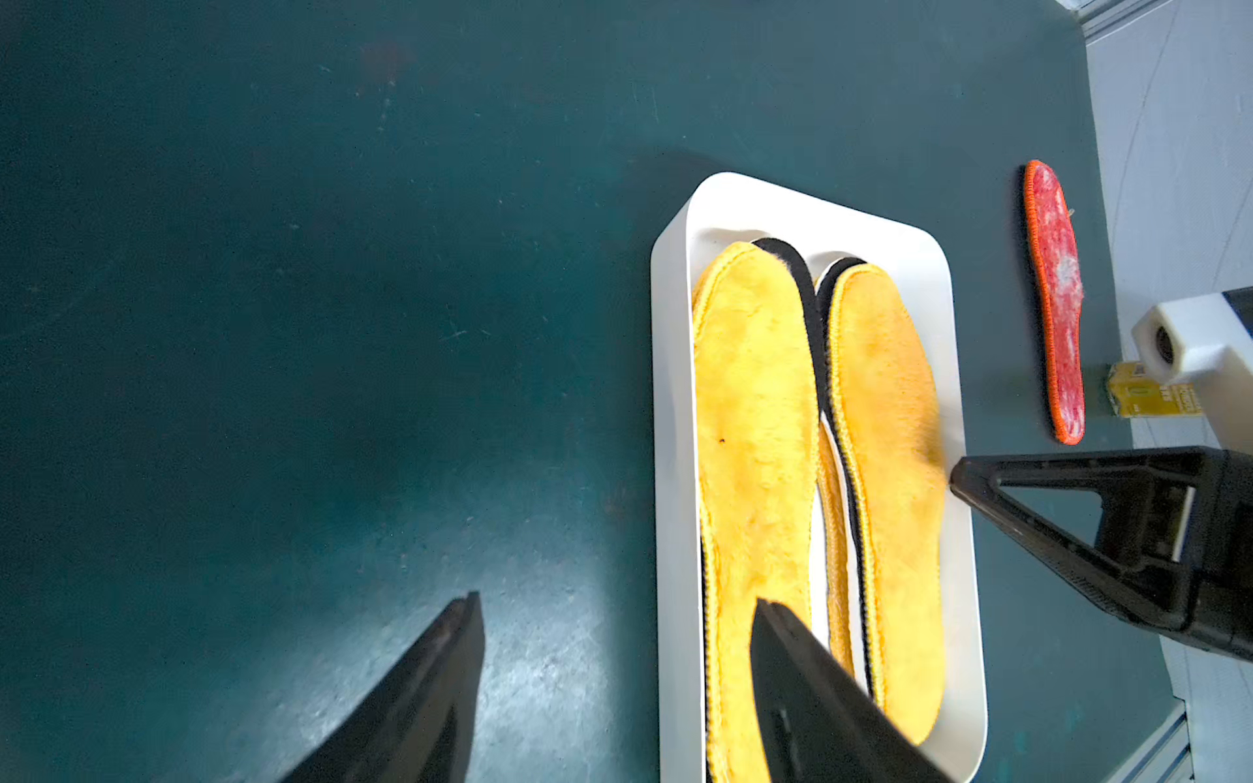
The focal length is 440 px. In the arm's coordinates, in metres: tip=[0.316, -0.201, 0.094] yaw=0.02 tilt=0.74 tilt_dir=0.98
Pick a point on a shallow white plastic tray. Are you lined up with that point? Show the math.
Shallow white plastic tray: at (737, 207)
Going straight down, the gripper lands at: (521, 546)
Gap right in the picture ~ 0.091 m
Gap up in the picture ~ 0.136 m
Picture right, in the arm's axes = (cos(yaw), sin(yaw)) = (cos(0.02), sin(0.02)) = (1.000, 0.020)
Picture up, in the arm's axes = (-sin(yaw), cos(yaw)) = (-0.020, 1.000)
Move = gap right * picture right + gap up * picture up = 0.091 * (1.000, 0.020) + 0.136 * (-0.020, 1.000) = (0.088, 0.138) m
New position = tip + move = (0.316, -0.201) + (0.088, 0.138) = (0.404, -0.063) m
Distance to move = sqrt(0.088**2 + 0.138**2) = 0.164 m
Lined up (within 0.02 m)? 0.164 >= 0.02, so no
